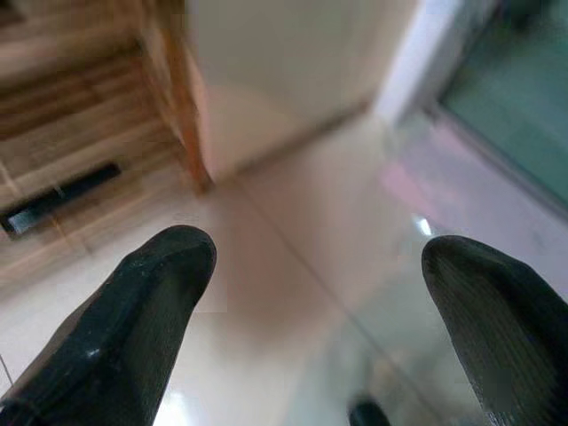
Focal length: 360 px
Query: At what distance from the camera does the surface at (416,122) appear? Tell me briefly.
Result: Around 96.4 cm.
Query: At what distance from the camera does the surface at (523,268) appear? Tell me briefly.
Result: Around 7.2 cm.
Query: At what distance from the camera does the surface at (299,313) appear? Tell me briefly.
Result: Around 76.6 cm.
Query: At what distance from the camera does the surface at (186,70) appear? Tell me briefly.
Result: Around 50.5 cm.
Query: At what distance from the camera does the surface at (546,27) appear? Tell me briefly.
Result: Around 88.9 cm.
